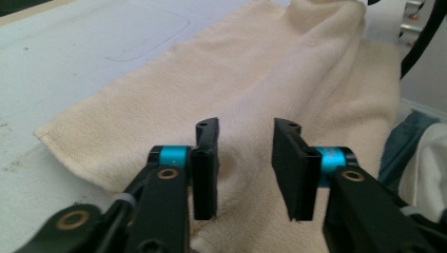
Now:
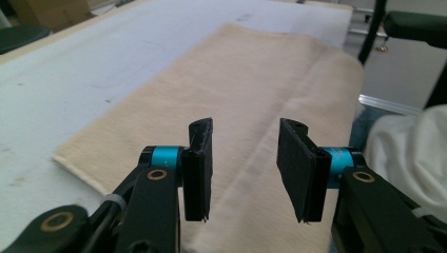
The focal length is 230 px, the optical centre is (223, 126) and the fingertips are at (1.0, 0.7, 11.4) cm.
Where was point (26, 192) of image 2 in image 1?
[22, 180]
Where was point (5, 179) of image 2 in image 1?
[0, 162]
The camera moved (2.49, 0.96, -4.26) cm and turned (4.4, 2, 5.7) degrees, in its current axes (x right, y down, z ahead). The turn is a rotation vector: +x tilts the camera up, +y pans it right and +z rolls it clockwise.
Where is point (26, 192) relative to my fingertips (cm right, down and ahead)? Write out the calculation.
In image 1: (22, 180)
Lens distortion: small
Without the rotation = (22, 180) rotated by (-4.4, -2, -5.7) degrees = (10, 223)
Parallax in y = 223 - 192 = 31 px
Pixels from centre = 223 - 126 = 97 px
Depth = (focal length * move down - pixels from centre * move ahead) / parallax = (230 * 0.96 - 97 * (-4.26)) / 31 = (220.8 - (-413.22)) / 31 = 634.02 / 31 = 20.5 cm
Right of the camera ~ -17.8 cm
Down from the camera ~ 5.9 cm
From the fingertips = (right, down, depth) - fingertips = (-17.8, 5.9, 20.5) - (1.0, 0.7, 11.4) = (-18.8, 5.2, 9.1) cm
Would closing now pinch that exact spot? no
